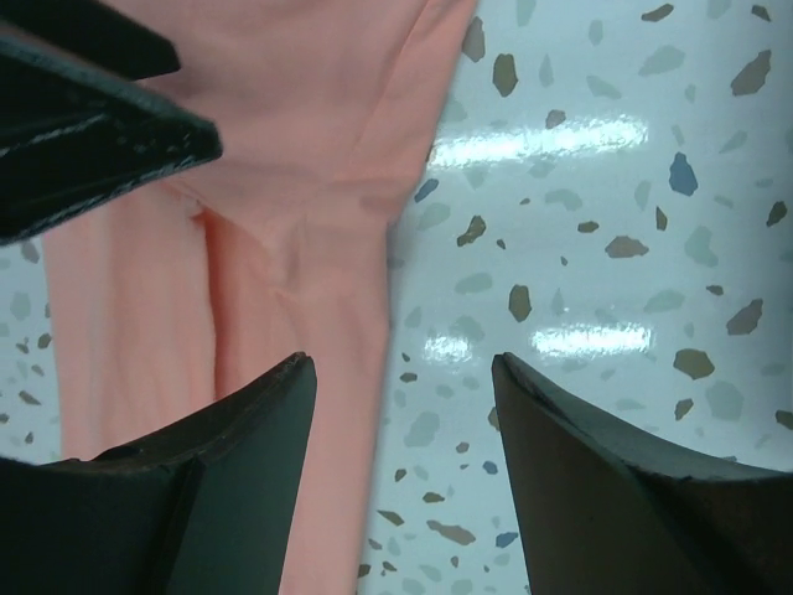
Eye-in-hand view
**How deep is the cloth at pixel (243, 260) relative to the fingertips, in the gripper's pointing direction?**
124 mm

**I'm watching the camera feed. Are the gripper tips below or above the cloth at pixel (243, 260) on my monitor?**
Below

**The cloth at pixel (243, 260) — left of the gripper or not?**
Yes

